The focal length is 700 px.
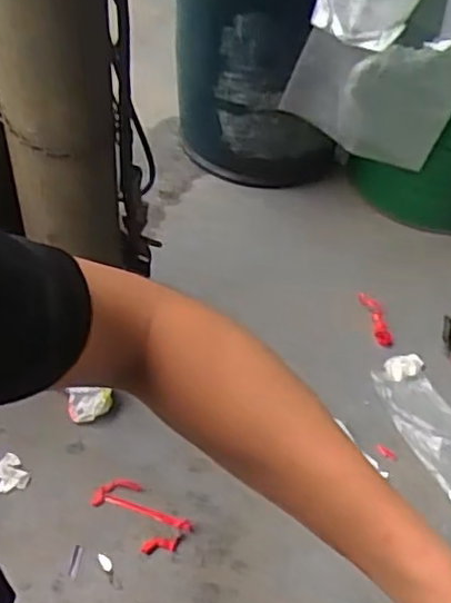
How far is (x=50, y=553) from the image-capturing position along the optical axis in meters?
1.438

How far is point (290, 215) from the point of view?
2.128 meters

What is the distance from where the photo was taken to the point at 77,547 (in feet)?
4.762

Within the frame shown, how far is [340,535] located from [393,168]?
181.2 cm

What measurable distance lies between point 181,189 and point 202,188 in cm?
6.7

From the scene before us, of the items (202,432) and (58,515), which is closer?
(202,432)

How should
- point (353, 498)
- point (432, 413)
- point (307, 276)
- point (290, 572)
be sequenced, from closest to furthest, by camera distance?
1. point (353, 498)
2. point (290, 572)
3. point (432, 413)
4. point (307, 276)

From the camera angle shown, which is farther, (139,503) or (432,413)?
(432,413)

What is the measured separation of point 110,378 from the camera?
42.0 centimetres

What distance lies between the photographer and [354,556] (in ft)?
1.227

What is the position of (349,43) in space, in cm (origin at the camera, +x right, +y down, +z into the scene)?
(29.0, -59.9, 171.9)

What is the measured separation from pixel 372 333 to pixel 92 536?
2.922 feet

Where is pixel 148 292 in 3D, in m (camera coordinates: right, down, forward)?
(-0.046, -0.005, 0.422)

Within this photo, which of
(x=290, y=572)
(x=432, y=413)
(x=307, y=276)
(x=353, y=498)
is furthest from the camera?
(x=307, y=276)

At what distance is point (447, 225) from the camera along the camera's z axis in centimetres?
212.1

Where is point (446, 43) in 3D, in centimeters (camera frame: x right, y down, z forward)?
(49.5, -57.4, 165.4)

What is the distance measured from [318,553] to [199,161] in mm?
1347

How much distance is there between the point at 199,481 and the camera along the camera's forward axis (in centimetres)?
158.9

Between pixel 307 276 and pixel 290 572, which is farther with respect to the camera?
pixel 307 276

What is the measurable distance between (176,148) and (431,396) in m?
1.229

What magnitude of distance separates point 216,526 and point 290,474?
46.84 inches

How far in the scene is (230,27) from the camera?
6.412ft

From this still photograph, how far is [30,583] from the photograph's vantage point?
1393 millimetres
